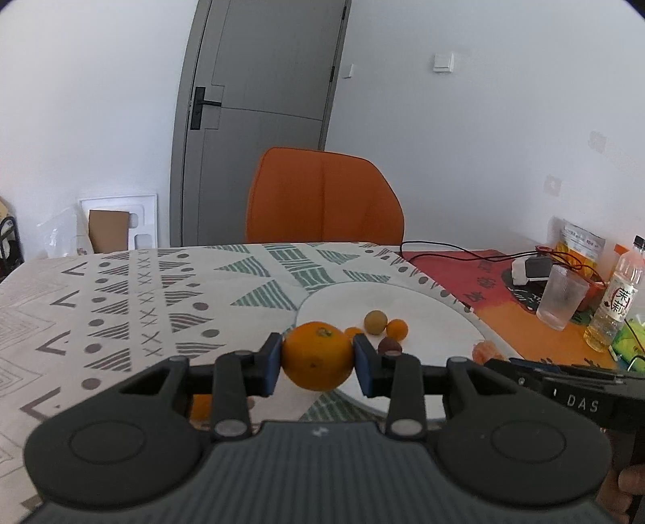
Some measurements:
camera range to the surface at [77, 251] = 1.08 metres.
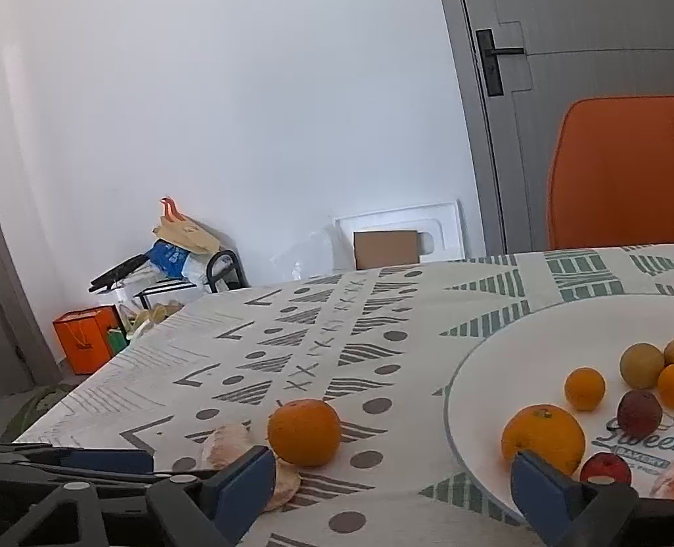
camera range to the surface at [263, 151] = 1.82 metres.
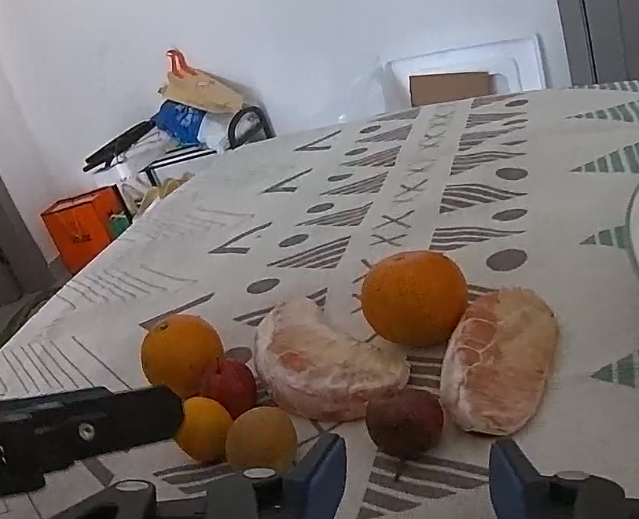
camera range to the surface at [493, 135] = 0.38 metres.
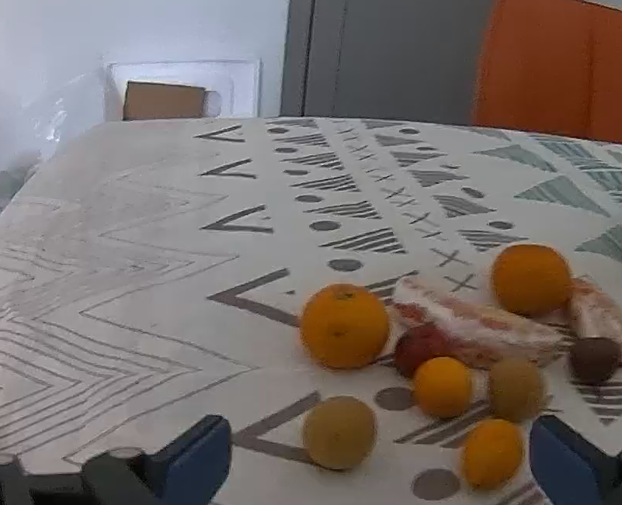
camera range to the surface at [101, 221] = 0.34 metres.
